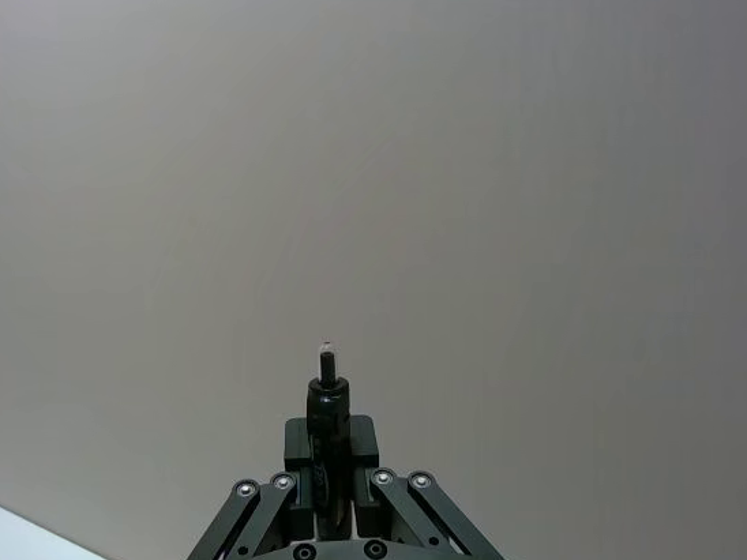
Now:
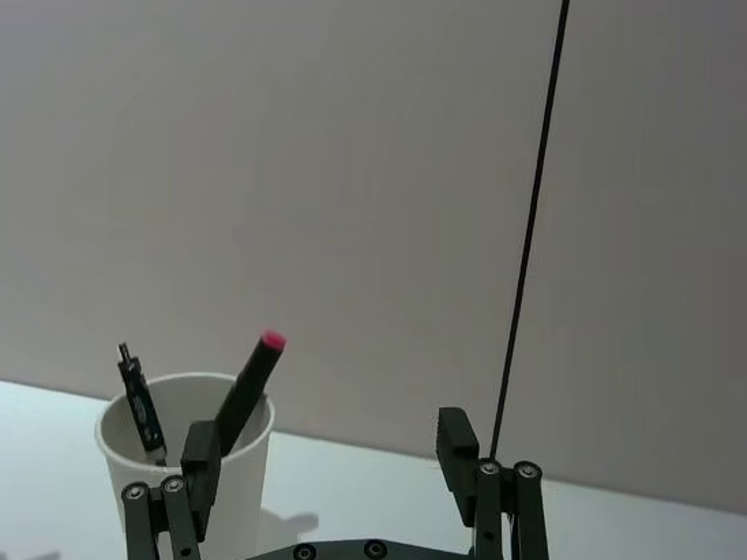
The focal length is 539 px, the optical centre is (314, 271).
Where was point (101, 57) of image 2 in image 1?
[255, 283]
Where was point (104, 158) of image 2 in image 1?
[251, 376]
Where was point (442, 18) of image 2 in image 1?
[636, 274]
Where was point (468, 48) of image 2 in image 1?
[673, 309]
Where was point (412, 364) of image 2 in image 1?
out of view
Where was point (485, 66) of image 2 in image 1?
[700, 331]
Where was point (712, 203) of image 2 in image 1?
out of view
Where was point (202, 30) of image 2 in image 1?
[354, 266]
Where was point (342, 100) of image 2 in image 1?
[509, 350]
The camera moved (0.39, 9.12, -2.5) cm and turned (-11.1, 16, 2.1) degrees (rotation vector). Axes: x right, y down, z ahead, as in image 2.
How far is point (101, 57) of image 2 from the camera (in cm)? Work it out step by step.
In image 1: (255, 283)
Lens distortion: small
Corrected for the turn = (255, 283) rotated by (11.1, -16, -2.1) degrees = (89, 179)
Disparity in y = 179 - 57 = 122 px
Pixels from centre = 179 - 271 = -92 px
Depth = (focal length · move down - pixels from centre · move ahead) / disparity = (539 · 9.12 - (-92) · (-2.5)) / 122 = (4915.68 - 230) / 122 = 4685.68 / 122 = 38.4 cm
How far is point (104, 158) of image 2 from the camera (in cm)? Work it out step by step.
In image 1: (251, 376)
Lens distortion: small
Corrected for the turn = (251, 376) rotated by (11.1, -16, -2.1) degrees = (94, 279)
Disparity in y = 279 - 158 = 121 px
Pixels from centre = 279 - 271 = 8 px
Depth = (focal length · move down - pixels from centre · move ahead) / disparity = (539 · 9.12 - 8 · (-2.5)) / 121 = (4915.68 - (-20)) / 121 = 4935.68 / 121 = 40.8 cm
